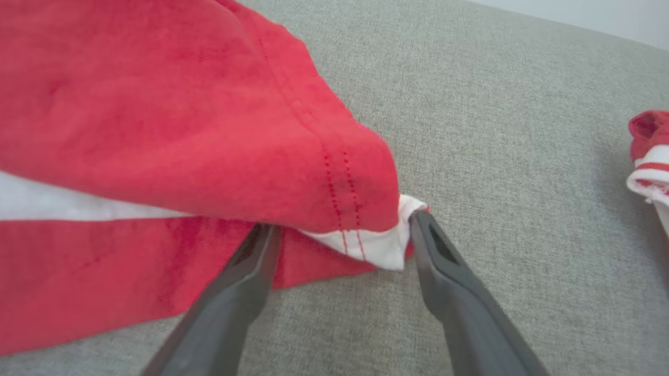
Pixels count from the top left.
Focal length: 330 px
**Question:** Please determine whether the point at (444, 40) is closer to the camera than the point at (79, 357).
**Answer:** no

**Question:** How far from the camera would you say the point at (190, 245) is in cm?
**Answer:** The point at (190, 245) sits about 11.0 cm away.

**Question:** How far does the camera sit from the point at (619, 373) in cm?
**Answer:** Around 9.8 cm.

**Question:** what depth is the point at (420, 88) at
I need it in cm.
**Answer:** It's roughly 18.0 cm from the lens.

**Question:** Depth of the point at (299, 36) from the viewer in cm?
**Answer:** Its depth is about 20.5 cm.

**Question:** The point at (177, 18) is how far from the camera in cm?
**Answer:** Estimated at 11.4 cm.

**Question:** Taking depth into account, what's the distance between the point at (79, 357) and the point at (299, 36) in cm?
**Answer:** 18.9 cm

